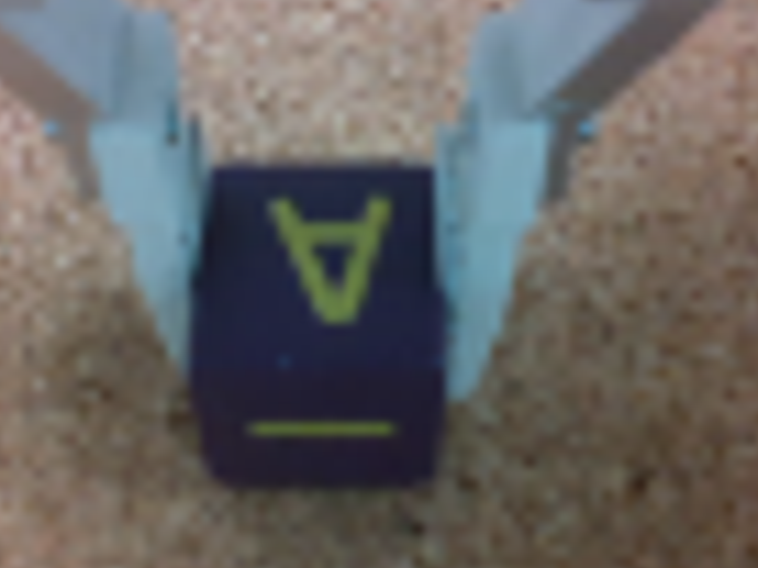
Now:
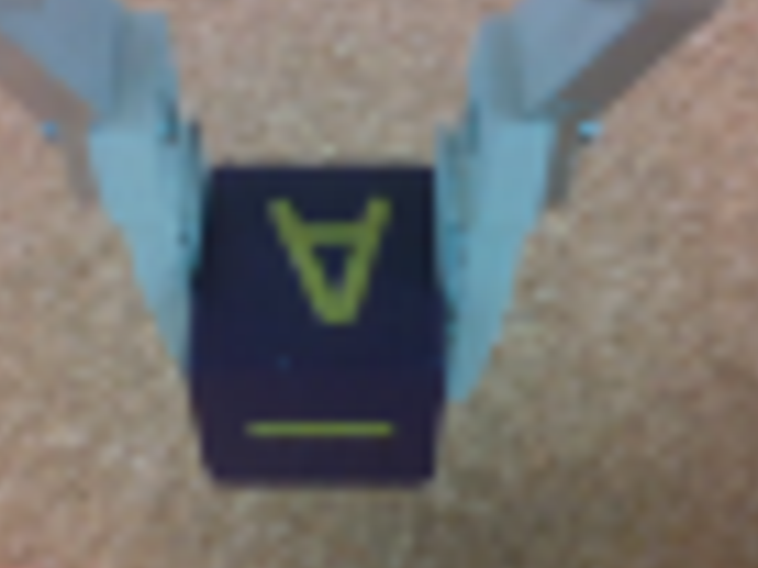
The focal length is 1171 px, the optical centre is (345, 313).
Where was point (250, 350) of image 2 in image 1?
moved
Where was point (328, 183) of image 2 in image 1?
moved
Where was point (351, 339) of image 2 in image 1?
moved
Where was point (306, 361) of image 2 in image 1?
moved
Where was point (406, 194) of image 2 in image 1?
moved
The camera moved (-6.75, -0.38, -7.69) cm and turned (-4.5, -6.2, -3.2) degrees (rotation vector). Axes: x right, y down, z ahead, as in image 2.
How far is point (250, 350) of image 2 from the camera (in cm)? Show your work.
In image 1: it moved, so can't triangulate
Estimated depth: about 15.5 cm
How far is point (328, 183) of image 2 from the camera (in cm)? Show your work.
In image 1: it moved, so can't triangulate
Estimated depth: about 16.7 cm
